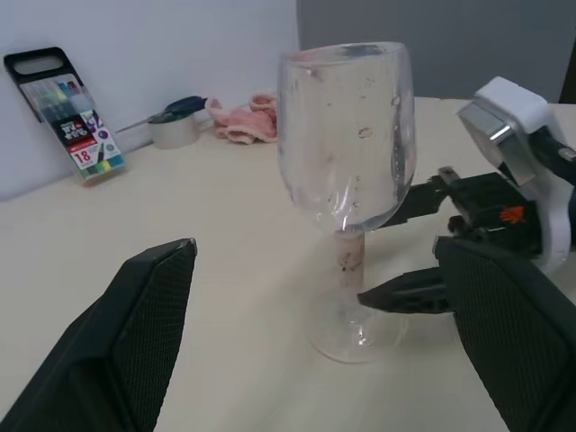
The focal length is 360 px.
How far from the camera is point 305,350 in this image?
240 mm

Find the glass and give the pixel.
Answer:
[347, 135]

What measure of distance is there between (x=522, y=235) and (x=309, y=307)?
0.149 meters

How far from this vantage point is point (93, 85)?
60.8 cm

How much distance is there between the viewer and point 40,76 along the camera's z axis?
532mm

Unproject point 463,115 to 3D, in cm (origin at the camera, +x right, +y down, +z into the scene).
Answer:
(9.0, -5.1, 18.2)

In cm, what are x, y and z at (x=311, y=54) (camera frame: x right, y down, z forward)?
(1.1, -7.4, 16.3)

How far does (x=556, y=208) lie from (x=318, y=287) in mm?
169

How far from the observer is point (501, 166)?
0.582 feet

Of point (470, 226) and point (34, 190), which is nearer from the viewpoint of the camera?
point (470, 226)

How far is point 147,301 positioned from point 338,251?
6.23 inches

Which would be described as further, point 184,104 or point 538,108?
point 184,104

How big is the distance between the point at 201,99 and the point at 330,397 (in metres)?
0.639

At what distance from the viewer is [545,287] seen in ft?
0.219

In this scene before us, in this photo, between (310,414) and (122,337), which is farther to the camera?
(310,414)

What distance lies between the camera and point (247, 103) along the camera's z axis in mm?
852

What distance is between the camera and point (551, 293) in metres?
0.065

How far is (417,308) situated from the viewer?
0.620ft
